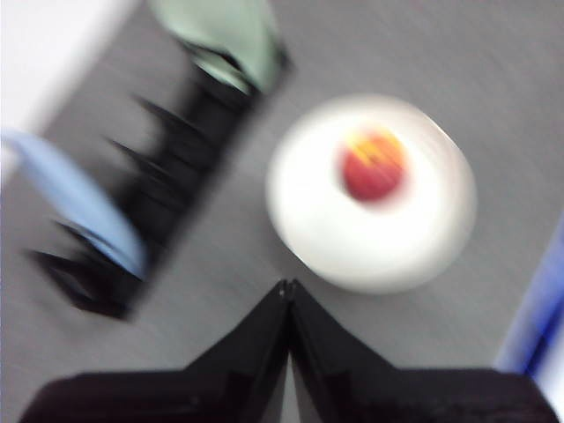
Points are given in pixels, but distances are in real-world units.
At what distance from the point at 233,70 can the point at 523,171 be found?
1.231ft

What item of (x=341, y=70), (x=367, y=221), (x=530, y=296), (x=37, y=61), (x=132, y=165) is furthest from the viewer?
(x=37, y=61)

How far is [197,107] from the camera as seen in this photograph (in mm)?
575

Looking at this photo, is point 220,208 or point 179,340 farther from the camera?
point 220,208

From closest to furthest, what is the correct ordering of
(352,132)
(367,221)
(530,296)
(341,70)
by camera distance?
1. (530,296)
2. (367,221)
3. (352,132)
4. (341,70)

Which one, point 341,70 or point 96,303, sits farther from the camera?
point 341,70

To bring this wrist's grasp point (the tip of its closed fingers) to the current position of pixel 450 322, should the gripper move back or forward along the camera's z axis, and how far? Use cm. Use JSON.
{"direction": "forward", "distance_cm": 23.8}

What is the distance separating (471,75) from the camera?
455 millimetres

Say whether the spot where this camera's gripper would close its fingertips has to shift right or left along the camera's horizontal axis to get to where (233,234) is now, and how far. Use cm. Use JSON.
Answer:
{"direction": "left", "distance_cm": 6.7}

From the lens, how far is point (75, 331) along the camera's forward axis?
512mm

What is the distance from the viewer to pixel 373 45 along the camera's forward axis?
518 millimetres

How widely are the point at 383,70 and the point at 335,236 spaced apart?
0.730ft

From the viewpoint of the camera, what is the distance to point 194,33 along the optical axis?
0.542 m

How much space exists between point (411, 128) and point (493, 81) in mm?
101

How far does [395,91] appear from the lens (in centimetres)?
48.3

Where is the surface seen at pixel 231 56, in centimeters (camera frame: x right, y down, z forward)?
(-7.1, -19.2, 49.7)

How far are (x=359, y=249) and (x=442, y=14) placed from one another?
31.5 centimetres

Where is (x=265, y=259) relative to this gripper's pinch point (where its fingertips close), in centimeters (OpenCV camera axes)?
(-2.6, 2.8, 32.7)

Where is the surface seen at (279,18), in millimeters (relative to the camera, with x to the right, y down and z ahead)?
(-13, -287, 598)

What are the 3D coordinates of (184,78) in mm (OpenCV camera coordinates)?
(-160, -206, 619)

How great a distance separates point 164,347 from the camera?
1.512 feet

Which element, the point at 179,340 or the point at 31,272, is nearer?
the point at 179,340

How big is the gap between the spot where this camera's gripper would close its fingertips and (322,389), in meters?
0.059

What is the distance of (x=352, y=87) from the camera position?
19.98 inches

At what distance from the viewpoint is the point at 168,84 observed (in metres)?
0.628

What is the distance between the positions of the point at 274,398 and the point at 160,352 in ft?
1.329

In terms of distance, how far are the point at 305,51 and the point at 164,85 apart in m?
0.232
